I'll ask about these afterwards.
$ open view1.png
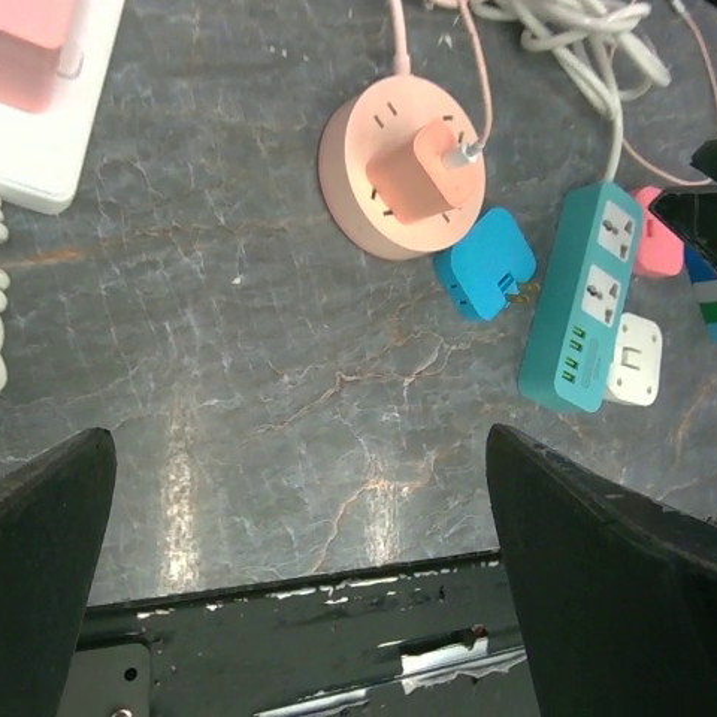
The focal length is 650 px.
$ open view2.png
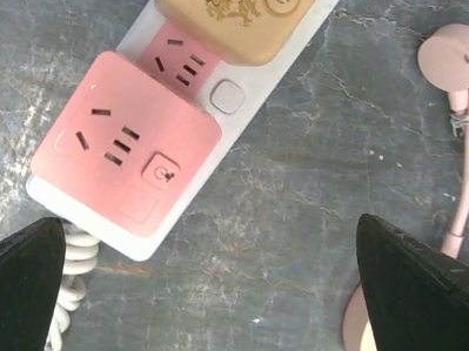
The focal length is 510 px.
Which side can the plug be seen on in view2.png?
left
